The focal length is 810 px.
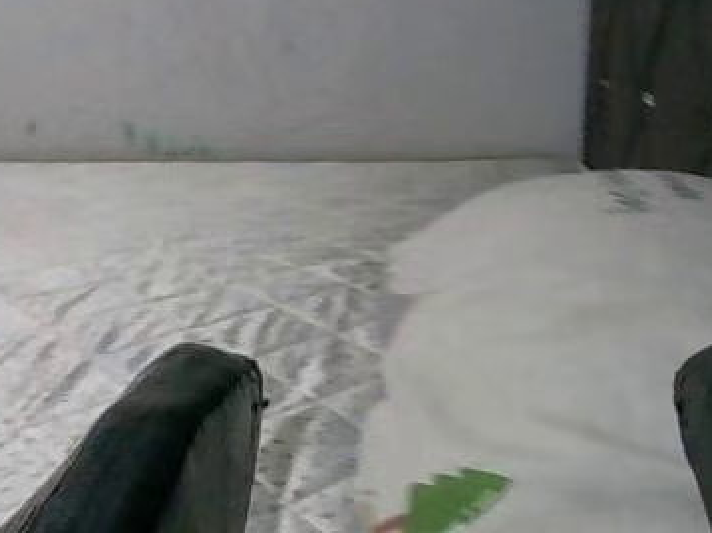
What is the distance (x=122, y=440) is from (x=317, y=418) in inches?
21.28

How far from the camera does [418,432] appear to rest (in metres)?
0.350

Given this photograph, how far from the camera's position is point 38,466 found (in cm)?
55.2

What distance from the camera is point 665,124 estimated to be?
904mm

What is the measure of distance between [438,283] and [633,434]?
0.766 feet

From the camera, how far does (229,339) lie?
746 millimetres

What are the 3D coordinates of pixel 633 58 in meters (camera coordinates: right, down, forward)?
(0.365, -0.273, 1.052)

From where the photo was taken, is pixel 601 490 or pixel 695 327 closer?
pixel 601 490

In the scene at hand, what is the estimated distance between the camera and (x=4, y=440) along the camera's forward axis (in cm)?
58.7

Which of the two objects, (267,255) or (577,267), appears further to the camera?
(267,255)

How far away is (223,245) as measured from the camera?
3.327 feet

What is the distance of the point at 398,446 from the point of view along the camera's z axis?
0.354 m

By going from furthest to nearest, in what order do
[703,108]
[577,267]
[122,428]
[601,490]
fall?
[703,108]
[577,267]
[601,490]
[122,428]

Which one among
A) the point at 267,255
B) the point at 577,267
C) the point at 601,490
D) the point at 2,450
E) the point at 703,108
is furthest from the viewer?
the point at 267,255

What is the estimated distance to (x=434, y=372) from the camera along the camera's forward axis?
15.24 inches

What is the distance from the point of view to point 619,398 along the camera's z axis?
0.294 m

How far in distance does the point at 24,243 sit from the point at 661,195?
2.705ft

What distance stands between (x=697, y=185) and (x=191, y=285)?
1.762 ft

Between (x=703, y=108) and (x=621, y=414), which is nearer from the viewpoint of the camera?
(x=621, y=414)

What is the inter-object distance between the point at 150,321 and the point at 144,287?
0.304 ft

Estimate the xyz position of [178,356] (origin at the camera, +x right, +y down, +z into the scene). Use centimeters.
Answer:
(-2.0, 1.0, 9.4)

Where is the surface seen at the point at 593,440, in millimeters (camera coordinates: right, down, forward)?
(85, 62, 279)

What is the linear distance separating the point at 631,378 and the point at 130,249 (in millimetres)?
804
